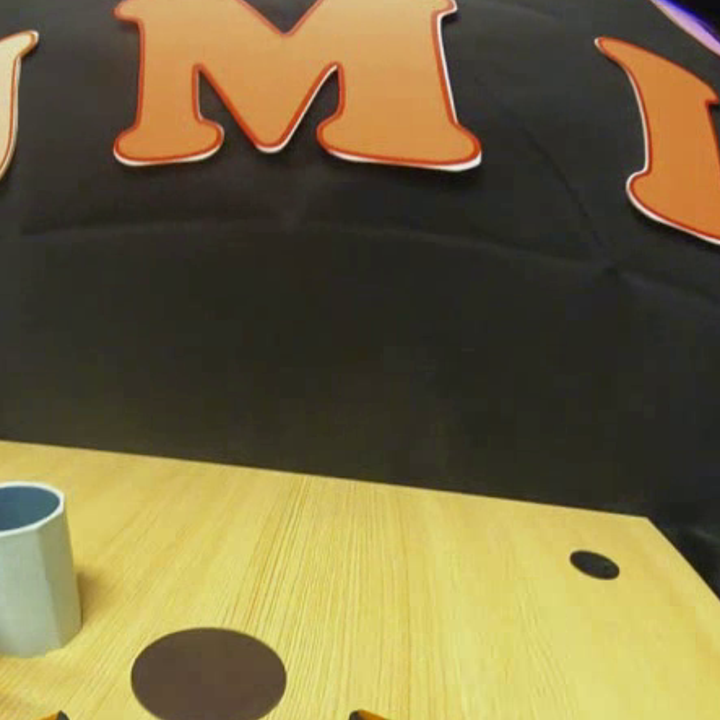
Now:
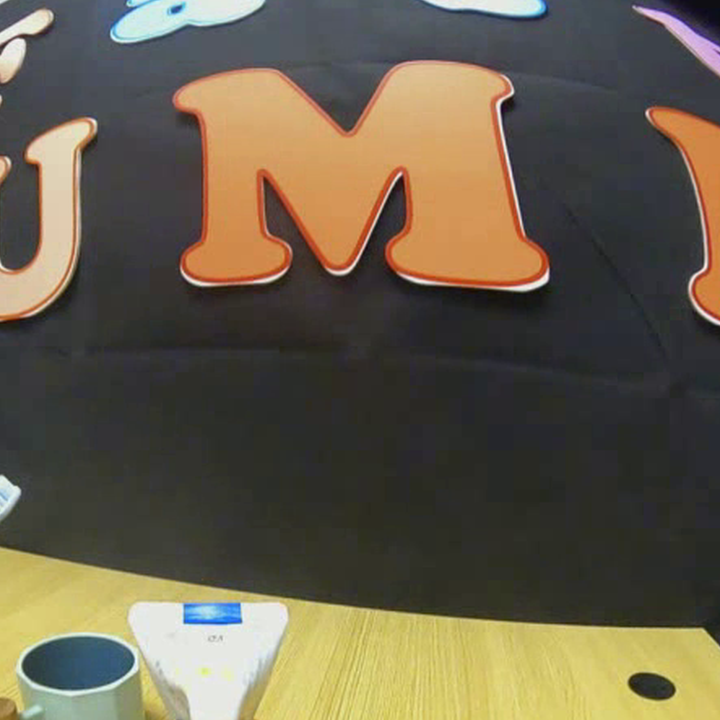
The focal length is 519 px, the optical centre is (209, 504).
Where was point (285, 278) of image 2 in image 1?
[216, 156]
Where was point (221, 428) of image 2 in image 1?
[153, 300]
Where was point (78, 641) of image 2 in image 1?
[7, 490]
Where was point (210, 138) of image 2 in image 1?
[148, 40]
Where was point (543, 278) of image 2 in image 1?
[475, 160]
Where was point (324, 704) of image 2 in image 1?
[260, 562]
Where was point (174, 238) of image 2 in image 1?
[108, 125]
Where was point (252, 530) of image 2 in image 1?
[186, 400]
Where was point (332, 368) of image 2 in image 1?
[262, 238]
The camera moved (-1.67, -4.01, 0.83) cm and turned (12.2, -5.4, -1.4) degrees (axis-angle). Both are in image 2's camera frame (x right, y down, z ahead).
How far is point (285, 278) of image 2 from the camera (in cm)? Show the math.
Same point in image 1: (216, 156)
Lens distortion: too large to triangulate
Depth ≈ 45.1 cm
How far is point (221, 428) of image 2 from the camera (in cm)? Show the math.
Same point in image 1: (153, 300)
Lens distortion: too large to triangulate
Depth ≈ 53.2 cm
